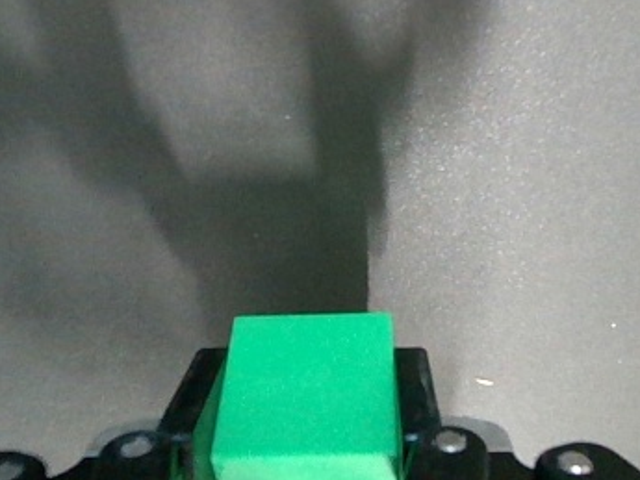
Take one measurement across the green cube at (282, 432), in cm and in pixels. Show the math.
Real span ≈ 3.4 cm
Edge pixels: (215, 434), (399, 430)
Span in the image = √((399 − 215)² + (434 − 430)²) = 184 px
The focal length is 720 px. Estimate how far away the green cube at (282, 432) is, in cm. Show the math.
Distance from the camera = focal length × real span ÷ span in the image = 720 × 3.4 ÷ 184 = 13.3 cm
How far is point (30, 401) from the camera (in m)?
0.203
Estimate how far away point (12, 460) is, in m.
0.113
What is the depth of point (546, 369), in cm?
20.1
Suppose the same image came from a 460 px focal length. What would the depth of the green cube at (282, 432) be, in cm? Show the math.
Distance from the camera = focal length × real span ÷ span in the image = 460 × 3.4 ÷ 184 = 8.5 cm
